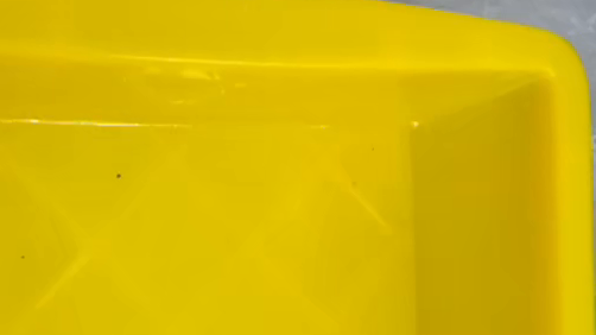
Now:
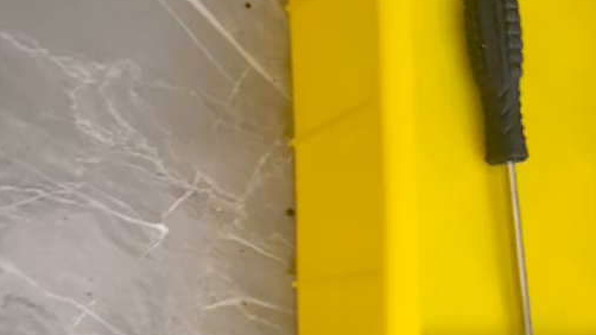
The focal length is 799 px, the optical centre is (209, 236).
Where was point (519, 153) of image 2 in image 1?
out of view
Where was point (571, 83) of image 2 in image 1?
out of view
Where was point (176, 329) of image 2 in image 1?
out of view
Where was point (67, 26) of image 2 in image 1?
out of view
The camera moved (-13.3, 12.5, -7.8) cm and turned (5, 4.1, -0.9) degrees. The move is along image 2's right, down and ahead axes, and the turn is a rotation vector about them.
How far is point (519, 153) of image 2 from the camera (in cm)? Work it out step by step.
Same point in image 1: out of view, so can't triangulate
Depth ≈ 29.7 cm
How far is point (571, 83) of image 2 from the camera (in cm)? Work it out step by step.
Same point in image 1: out of view, so can't triangulate
Depth ≈ 32.7 cm
